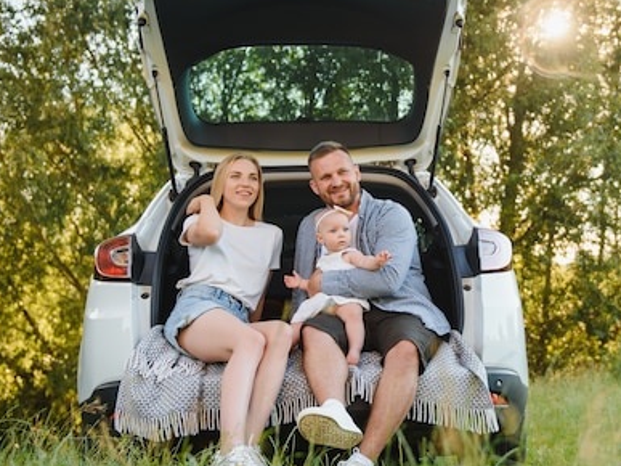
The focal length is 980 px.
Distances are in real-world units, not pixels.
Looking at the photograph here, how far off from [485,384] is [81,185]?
11.0m

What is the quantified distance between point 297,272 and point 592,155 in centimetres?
1007

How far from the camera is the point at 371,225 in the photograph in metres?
4.09

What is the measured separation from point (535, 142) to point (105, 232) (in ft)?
21.8

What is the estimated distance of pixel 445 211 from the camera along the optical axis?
418 cm

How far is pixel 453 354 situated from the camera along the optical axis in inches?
147

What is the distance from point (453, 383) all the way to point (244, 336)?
790mm

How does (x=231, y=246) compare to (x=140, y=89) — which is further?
(x=140, y=89)

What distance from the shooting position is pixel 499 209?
1500 centimetres

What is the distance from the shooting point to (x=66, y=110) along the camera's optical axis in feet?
44.9

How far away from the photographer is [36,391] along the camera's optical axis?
1684 centimetres

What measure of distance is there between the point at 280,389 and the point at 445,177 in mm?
10572

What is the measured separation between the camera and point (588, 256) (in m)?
14.6

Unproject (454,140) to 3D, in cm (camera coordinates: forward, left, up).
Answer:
(1480, -220, 140)

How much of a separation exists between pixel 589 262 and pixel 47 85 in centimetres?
831

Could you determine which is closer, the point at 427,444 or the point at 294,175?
the point at 427,444

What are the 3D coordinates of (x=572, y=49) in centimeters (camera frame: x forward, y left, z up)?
(1416, -384, 270)

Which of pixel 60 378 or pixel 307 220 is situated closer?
pixel 307 220

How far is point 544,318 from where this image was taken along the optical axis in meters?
16.2

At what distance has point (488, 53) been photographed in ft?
46.4

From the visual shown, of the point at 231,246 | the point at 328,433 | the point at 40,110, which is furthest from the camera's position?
the point at 40,110

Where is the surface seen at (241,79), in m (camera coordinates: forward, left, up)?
(4.89, 0.35, 0.77)

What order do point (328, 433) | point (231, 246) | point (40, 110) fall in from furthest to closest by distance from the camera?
point (40, 110) → point (231, 246) → point (328, 433)
